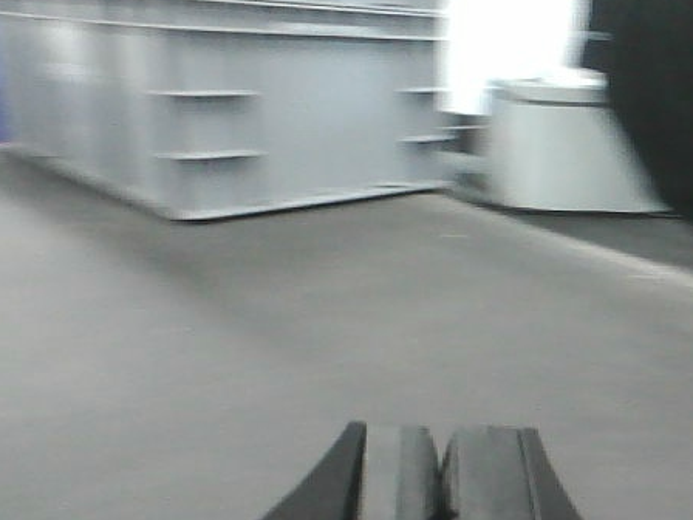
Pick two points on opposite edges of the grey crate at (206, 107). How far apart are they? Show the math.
True size ≈ 57.6 cm
Edge pixels: (7, 100), (441, 117)
Size in the image = sqrt((441 - 7)^2 + (117 - 100)^2) = 434 px
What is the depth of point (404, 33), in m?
0.91
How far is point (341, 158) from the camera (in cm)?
90.6
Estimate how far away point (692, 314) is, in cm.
64.3
